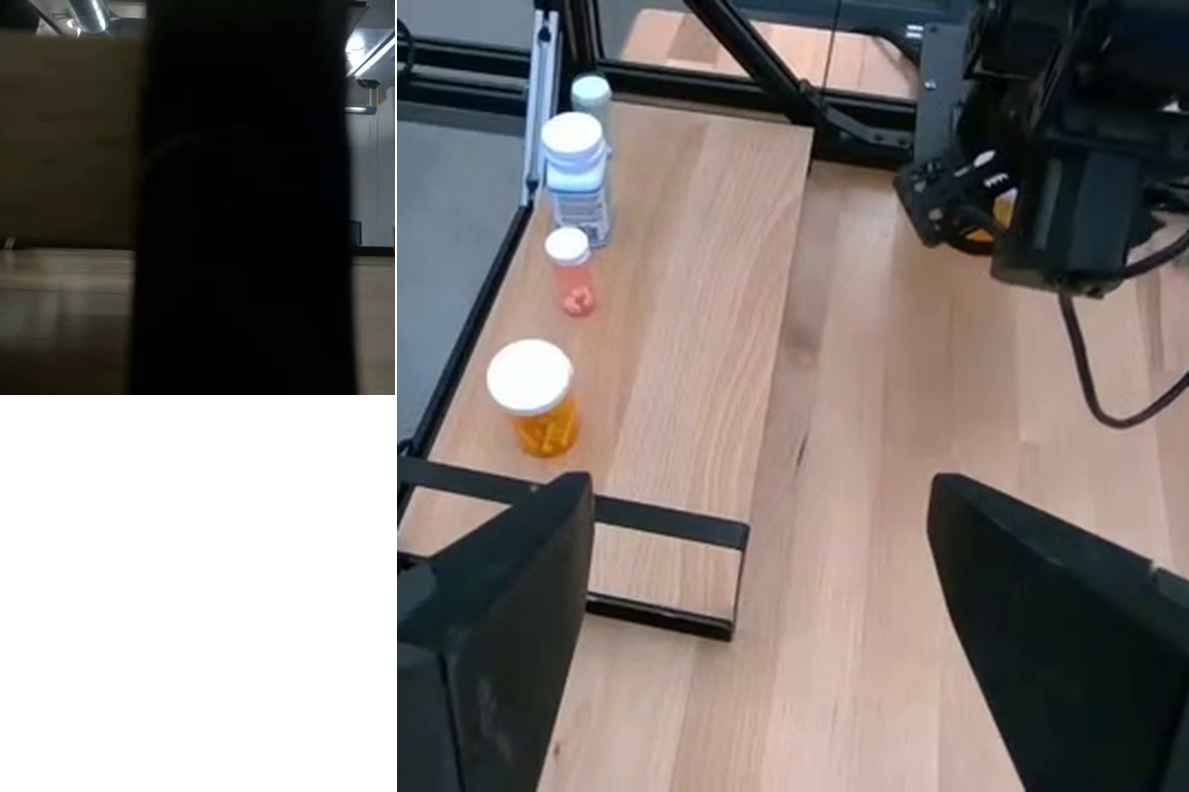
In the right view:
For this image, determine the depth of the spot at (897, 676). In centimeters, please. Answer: Maybe 42.2 cm.
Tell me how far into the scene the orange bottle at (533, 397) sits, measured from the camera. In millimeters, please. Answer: Its depth is about 360 mm.
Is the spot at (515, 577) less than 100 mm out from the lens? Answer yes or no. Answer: Yes
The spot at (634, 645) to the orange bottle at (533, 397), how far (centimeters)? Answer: Just about 16.0 cm.
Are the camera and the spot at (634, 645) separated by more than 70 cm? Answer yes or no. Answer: No
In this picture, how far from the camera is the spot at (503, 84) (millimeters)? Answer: It's about 629 mm away.
